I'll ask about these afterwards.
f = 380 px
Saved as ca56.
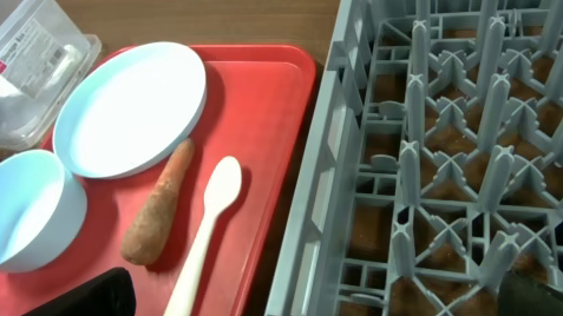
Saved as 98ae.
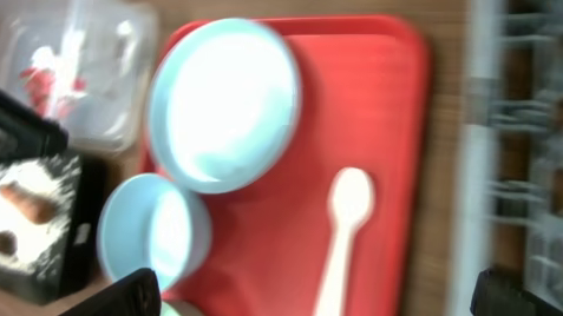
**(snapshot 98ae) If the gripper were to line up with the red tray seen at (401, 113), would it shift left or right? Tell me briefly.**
To line up with the red tray seen at (401, 113), the gripper must shift right.

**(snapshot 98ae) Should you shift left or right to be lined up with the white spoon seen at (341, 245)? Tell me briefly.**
Relative to the gripper, the white spoon seen at (341, 245) is on the right.

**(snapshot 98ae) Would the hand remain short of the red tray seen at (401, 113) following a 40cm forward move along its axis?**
no

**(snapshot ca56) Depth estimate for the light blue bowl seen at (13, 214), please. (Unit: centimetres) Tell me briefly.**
The light blue bowl seen at (13, 214) is at a depth of 38cm.

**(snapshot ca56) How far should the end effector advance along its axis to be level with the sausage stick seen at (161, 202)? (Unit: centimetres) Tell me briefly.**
The axial distance from the jaws to the sausage stick seen at (161, 202) is 21cm.

